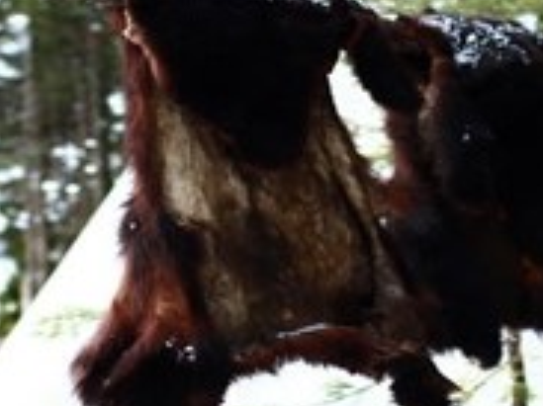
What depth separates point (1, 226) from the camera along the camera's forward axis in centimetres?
1871

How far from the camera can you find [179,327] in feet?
9.26

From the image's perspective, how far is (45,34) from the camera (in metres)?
15.5

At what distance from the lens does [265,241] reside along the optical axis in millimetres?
2959

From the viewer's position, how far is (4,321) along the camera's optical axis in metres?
18.6

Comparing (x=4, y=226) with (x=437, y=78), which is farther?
(x=4, y=226)

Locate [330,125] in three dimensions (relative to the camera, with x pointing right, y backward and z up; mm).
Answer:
(129, -3075, 167)

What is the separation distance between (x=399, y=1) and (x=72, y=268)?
4668 mm

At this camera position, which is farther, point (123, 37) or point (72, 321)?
point (72, 321)

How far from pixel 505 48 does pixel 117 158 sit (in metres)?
15.8

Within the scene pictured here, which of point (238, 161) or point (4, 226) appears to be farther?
point (4, 226)

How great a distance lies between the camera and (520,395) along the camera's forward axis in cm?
579

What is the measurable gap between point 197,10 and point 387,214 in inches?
27.8

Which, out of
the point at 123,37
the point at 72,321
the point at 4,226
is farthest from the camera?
the point at 4,226

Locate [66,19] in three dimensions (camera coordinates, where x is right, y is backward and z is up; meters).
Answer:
(-2.23, -15.61, 2.00)

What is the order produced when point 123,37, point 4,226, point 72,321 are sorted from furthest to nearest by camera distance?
point 4,226 > point 72,321 > point 123,37

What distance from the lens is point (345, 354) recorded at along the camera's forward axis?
3.06m

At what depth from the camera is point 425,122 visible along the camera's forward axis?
3.15 m

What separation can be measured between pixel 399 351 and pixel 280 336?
12.5 inches

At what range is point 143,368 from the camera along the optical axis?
9.25 feet

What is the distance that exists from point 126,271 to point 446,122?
30.3 inches

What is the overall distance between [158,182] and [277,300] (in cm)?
35

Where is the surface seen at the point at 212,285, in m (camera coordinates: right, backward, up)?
(-0.12, -2.88, -0.17)
